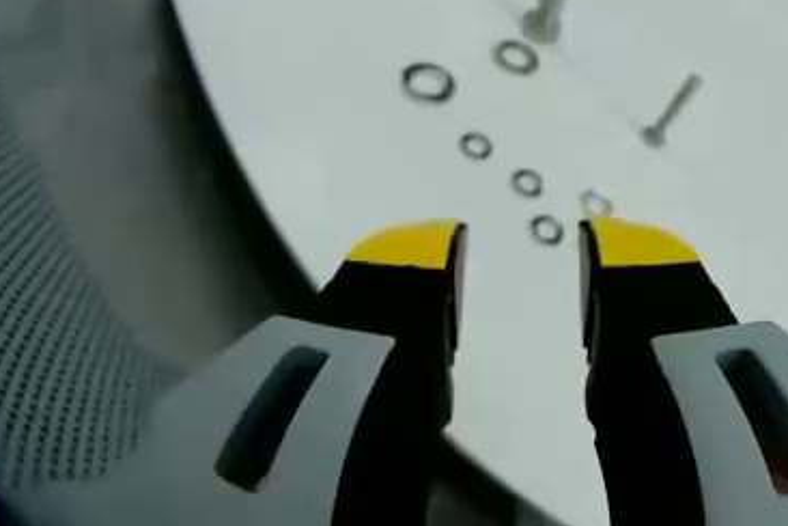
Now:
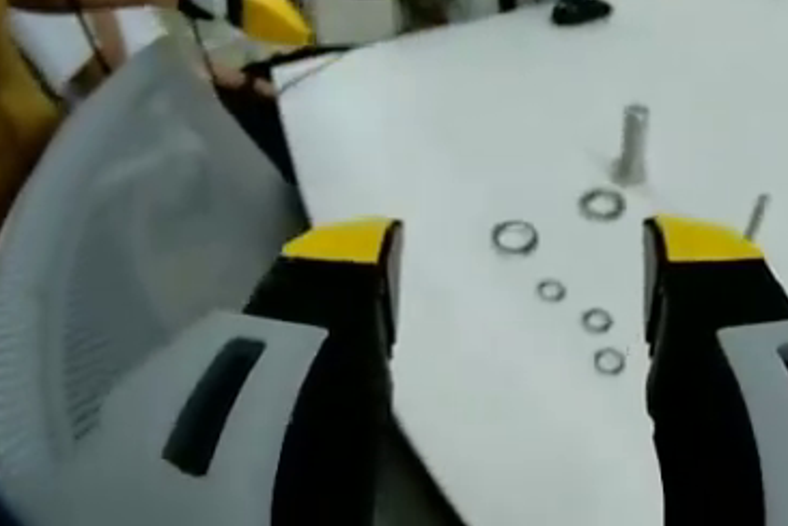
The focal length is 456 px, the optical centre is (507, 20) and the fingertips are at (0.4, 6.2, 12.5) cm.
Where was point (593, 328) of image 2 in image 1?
[524, 191]
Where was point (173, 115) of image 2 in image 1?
out of view
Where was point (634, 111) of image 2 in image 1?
out of view
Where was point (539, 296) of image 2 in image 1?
[462, 151]
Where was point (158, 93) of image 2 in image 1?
out of view
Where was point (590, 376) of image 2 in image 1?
[527, 245]
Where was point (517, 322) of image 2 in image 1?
[441, 178]
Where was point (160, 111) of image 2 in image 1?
out of view
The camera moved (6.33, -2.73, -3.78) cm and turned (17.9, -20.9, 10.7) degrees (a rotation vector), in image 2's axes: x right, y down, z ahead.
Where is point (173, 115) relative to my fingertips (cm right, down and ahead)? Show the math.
In image 1: out of view, so can't triangulate
Estimated depth ≈ 23.4 cm
Right of the camera ≈ -21.8 cm
Down from the camera ≈ 6.2 cm
From the fingertips = (right, down, depth) - fingertips = (-21.8, 6.2, 23.4) - (0.4, 6.2, 12.5) = (-22.2, 0.0, 10.9) cm
Between the fingers? no
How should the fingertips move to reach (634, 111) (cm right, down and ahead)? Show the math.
In image 1: out of view, so can't triangulate
Estimated depth ≈ 33.5 cm
Right of the camera ≈ 9.7 cm
Down from the camera ≈ 6.9 cm
From the fingertips = (right, down, depth) - fingertips = (9.7, 6.9, 33.5) - (0.4, 6.2, 12.5) = (9.3, 0.7, 21.0) cm
Between the fingers? no
